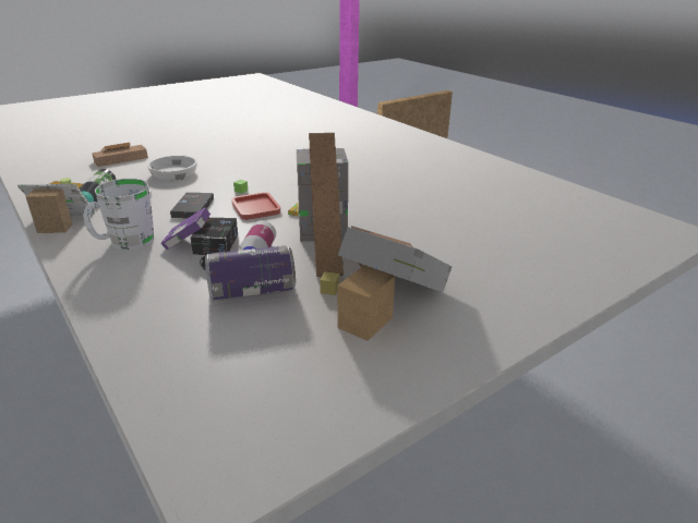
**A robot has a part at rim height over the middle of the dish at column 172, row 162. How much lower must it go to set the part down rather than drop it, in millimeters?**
20

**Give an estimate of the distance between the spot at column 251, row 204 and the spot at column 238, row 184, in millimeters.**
74

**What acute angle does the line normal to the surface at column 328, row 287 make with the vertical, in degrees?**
89

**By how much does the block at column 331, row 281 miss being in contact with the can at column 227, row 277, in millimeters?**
35

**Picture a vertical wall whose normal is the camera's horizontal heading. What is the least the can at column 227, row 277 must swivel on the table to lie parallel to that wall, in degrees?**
14

